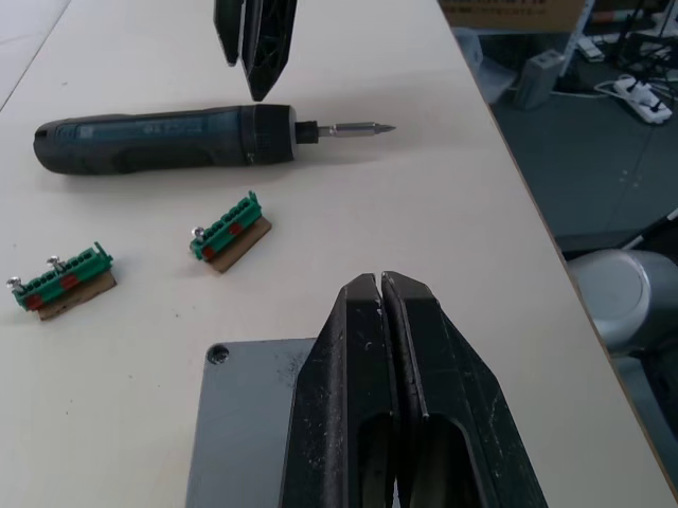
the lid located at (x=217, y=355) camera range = 5.8 inches
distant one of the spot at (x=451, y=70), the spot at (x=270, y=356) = the spot at (x=451, y=70)
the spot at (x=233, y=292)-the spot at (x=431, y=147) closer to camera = the spot at (x=233, y=292)
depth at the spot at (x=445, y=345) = 2.7 inches
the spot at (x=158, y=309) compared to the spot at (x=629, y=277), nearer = the spot at (x=158, y=309)
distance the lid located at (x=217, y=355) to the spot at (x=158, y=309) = 3.6 inches
